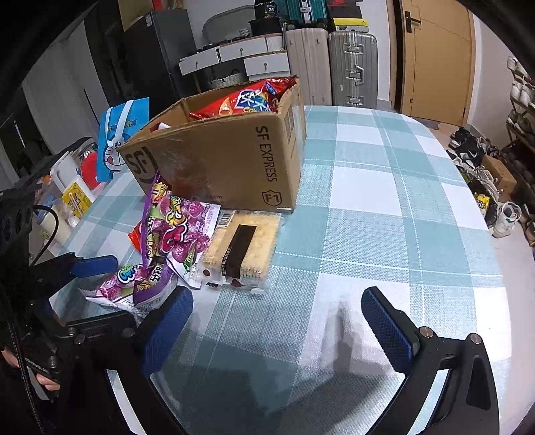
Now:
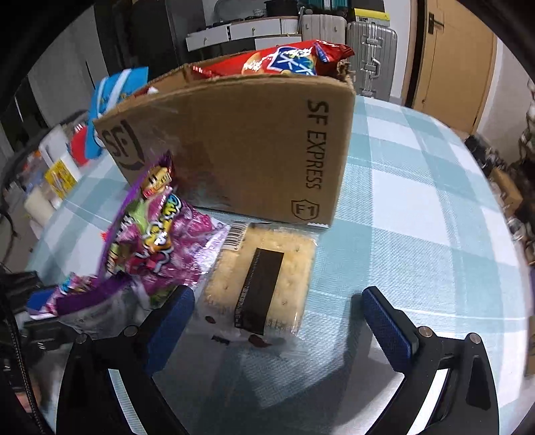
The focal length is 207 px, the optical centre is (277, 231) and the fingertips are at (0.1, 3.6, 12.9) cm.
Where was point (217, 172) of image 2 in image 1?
[211, 177]
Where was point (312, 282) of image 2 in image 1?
[278, 245]
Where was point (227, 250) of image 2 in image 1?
[220, 228]
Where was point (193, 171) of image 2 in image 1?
[195, 178]
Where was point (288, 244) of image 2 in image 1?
[260, 221]
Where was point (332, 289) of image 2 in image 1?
[294, 251]
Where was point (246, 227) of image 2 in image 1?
[233, 213]
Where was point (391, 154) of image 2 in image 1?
[354, 152]
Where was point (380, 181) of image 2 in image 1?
[340, 174]
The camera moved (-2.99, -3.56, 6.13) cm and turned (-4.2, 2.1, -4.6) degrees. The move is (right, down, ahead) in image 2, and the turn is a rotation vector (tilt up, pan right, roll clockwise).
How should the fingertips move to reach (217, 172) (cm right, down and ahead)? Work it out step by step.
Match in image 1: (211, 177)
Lens distortion: too large to triangulate
Estimated depth ≈ 13.8 cm
Right of the camera ≈ -4.3 cm
Down from the camera ≈ -4.2 cm
Offset = (right, down, depth) - fingertips = (-4.3, -4.2, 13.8) - (0.1, 3.6, 12.9) = (-4.4, -7.8, 0.9) cm
If I closed now, would that point be between the fingertips? no
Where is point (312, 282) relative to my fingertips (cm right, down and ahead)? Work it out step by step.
Match in image 1: (278, 245)
Lens distortion: small
With the camera's turn undone = (278, 245) rotated by (4.2, -2.1, 4.6) degrees = (270, 230)
Shift in y = 230 - 282 = -52 px
Pixels from centre = 230 - 231 = -1 px
Depth = (focal length × move down - pixels from centre × move ahead) / shift = (207 × (-3.56) - (-1) × 6.13) / (-52) = (-736.92 - (-6.13)) / (-52) = -730.79 / (-52) = 14.1 cm
Right of the camera = (x - centre x) × depth / focal length = (312 - 277) × 14.1 / 207 = 2.4 cm
Down from the camera = (y - centre y) × depth / focal length = (282 - 231) × 14.1 / 207 = 3.5 cm
Offset = (right, down, depth) - fingertips = (2.4, 3.5, 14.1) - (0.1, 3.6, 12.9) = (2.3, -0.1, 1.2) cm
If I closed now, would that point be between the fingertips? maybe
